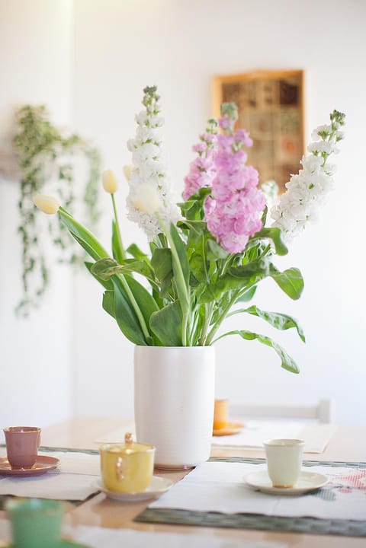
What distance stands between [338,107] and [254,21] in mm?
487

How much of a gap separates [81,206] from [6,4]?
2.78ft

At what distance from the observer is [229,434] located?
1.43 meters

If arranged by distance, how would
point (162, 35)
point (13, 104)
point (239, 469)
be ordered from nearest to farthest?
1. point (239, 469)
2. point (13, 104)
3. point (162, 35)

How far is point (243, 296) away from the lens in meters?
1.20

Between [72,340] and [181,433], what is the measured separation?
1.87 m

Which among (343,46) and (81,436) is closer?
(81,436)

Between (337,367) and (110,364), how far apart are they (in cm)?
92

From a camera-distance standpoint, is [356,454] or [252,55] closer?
[356,454]

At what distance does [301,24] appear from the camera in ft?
8.75

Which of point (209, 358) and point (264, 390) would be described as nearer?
point (209, 358)

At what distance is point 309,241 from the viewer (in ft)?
8.68

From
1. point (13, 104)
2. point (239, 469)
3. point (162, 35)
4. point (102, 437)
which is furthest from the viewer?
point (162, 35)

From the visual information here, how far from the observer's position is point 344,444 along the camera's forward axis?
1315mm

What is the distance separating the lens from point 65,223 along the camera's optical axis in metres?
1.15

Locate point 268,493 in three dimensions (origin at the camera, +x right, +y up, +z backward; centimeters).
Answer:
(11, -29, -91)

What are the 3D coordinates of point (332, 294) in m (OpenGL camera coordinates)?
(0.57, -0.08, -2.62)

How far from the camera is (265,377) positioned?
105 inches

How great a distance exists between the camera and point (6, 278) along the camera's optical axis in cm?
230

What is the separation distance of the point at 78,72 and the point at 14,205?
86 cm

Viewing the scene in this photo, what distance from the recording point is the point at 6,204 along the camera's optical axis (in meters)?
2.30

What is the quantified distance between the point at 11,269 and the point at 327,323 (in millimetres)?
1192

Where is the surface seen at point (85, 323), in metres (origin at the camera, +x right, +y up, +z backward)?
(-0.41, -0.21, -2.89)
